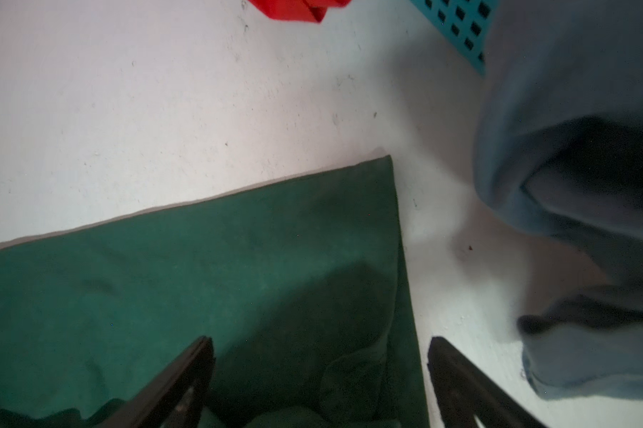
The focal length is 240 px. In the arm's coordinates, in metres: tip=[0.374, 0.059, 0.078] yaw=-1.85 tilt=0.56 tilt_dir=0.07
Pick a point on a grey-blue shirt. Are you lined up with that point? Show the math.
Grey-blue shirt: pixel (582, 111)
Going straight down, the gripper lands at: (337, 300)
Offset right in the image ~ 0.070 m
Offset up in the image ~ 0.069 m
Image right, in the arm's axes = (cos(yaw), sin(yaw)) = (cos(-1.85), sin(-1.85)) = (-0.276, -0.961)
Image up, in the arm's axes = (-sin(yaw), cos(yaw)) = (0.961, -0.276)
Move = offset right * image right + offset up * image up = 0.070 * (-0.276, -0.961) + 0.069 * (0.961, -0.276) = (0.047, -0.086) m
Target = tip + move = (0.374, 0.059) + (0.047, -0.086) = (0.421, -0.027) m
Length of the move = sqrt(0.047**2 + (-0.086)**2) = 0.098 m
Lined up (within 0.02 m)? 0.098 >= 0.02, so no
